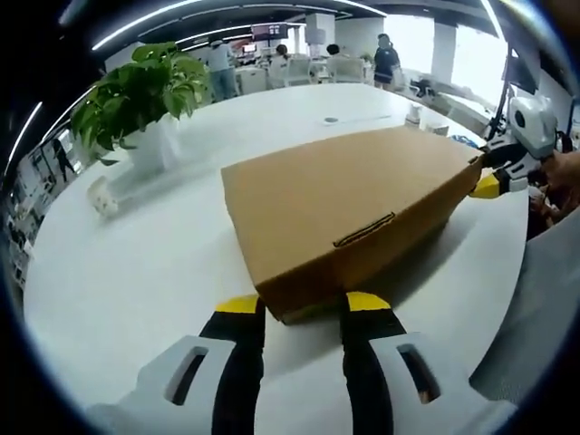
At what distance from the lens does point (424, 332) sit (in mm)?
140

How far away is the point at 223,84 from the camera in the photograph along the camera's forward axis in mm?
2077

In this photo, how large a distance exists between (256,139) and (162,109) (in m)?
0.24

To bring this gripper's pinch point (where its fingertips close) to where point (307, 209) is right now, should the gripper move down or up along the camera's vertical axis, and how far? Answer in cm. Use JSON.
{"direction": "up", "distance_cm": 5.1}

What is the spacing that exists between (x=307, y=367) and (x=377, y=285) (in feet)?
0.37

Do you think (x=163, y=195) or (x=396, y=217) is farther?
(x=163, y=195)

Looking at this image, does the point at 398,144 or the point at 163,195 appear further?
the point at 163,195

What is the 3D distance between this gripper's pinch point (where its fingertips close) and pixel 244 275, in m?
0.10

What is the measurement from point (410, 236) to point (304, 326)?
128mm

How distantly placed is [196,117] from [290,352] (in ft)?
2.79

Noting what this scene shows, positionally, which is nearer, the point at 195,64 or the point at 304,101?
the point at 195,64

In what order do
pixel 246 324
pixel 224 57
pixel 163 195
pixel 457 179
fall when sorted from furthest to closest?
pixel 224 57 > pixel 163 195 > pixel 457 179 > pixel 246 324

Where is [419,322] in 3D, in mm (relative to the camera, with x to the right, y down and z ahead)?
(130, 121, 150)

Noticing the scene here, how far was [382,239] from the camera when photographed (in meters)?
0.11

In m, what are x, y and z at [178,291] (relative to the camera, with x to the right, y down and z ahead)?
(-0.146, 0.099, 0.185)

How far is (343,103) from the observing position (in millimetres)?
643

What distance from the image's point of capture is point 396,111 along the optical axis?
60.8 cm

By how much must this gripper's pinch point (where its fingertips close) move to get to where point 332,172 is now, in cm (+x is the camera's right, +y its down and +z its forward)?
(2.9, -8.0, 2.4)

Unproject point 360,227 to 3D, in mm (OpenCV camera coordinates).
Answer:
(34, 9, 100)

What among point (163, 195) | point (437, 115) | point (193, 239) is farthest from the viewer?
point (437, 115)

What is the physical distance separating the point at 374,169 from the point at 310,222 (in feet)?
0.26

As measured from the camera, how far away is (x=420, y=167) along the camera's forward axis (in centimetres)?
14.6

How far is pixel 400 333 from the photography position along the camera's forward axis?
60mm

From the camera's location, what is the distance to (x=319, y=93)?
0.77 meters

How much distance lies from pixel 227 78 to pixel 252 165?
273.0 centimetres

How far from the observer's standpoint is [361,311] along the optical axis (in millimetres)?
81

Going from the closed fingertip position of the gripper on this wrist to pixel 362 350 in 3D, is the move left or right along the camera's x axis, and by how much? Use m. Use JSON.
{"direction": "right", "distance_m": 0.026}
